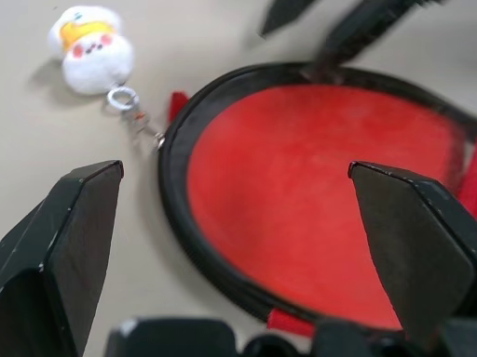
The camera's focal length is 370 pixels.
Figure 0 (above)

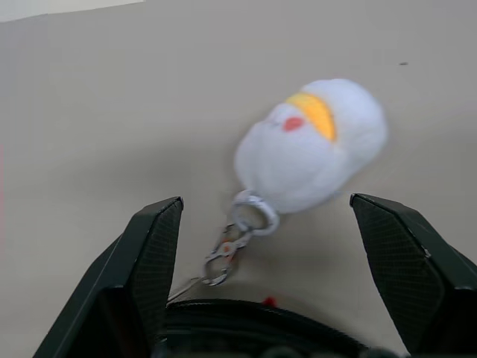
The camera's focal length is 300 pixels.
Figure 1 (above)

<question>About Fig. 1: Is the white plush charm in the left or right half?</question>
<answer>right</answer>
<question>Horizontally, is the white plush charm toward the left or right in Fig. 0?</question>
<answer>left</answer>
